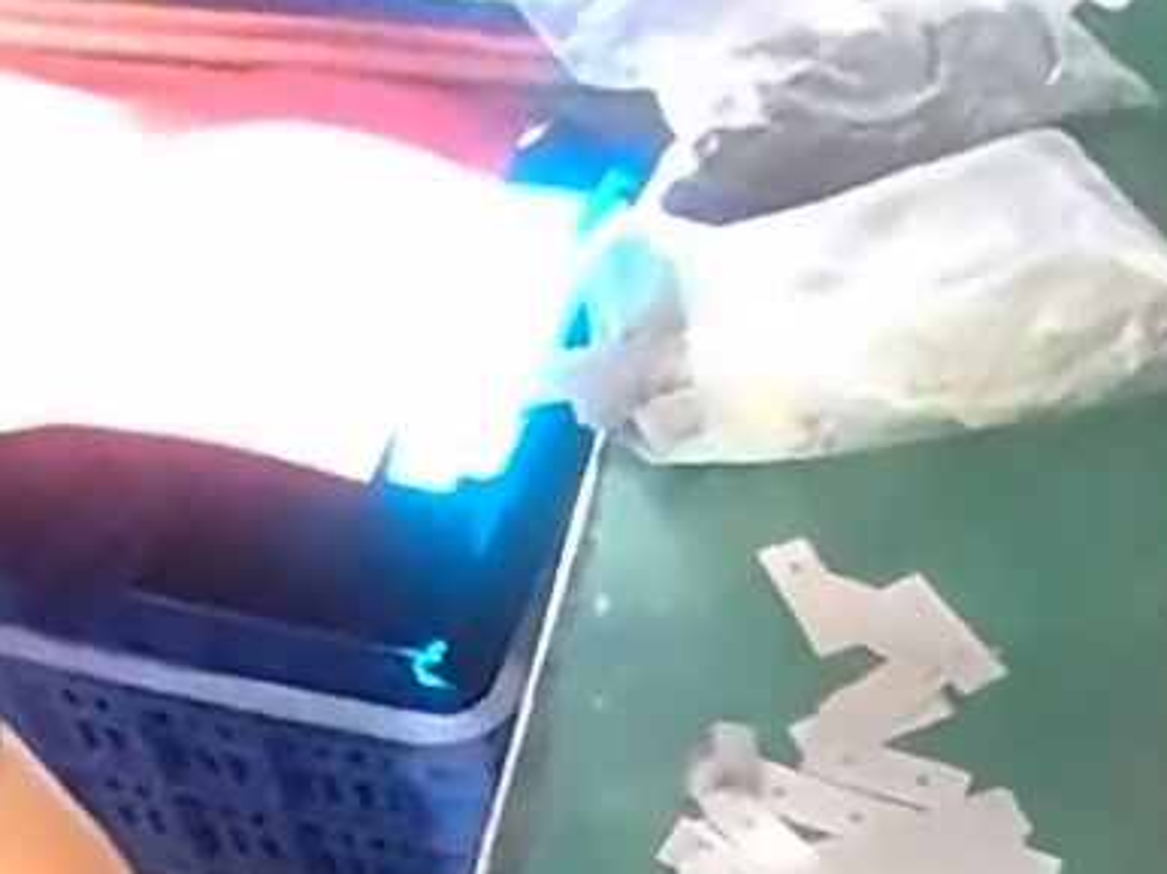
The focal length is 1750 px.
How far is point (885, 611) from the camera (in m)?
0.727
